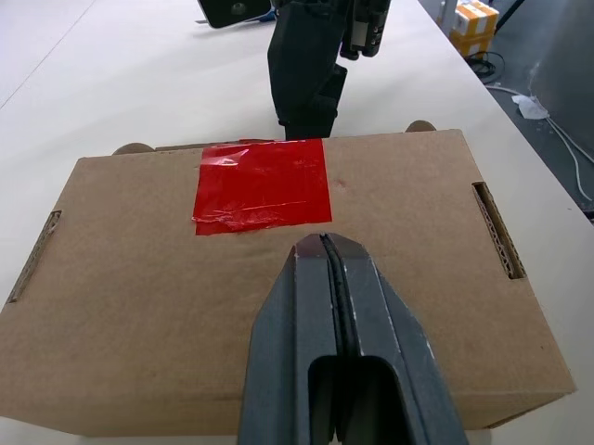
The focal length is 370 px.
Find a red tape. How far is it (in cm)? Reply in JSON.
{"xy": [269, 184], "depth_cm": 12.2}
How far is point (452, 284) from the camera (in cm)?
9.8
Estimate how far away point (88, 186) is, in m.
0.129
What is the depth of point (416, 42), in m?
0.345
